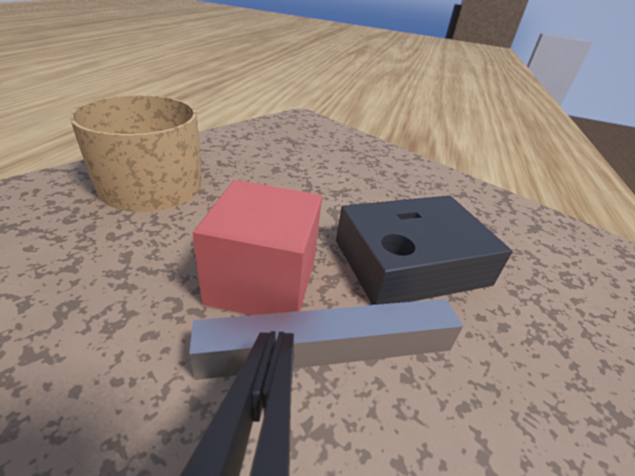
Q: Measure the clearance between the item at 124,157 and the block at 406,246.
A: 89 millimeters
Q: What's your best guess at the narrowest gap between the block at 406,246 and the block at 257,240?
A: 17 millimeters
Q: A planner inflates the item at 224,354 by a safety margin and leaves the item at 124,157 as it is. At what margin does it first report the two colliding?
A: 96 millimeters
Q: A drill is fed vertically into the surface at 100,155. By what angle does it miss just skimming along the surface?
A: 1 deg
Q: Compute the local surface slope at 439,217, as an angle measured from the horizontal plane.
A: 0 deg
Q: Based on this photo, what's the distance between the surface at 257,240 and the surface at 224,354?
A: 40 millimeters
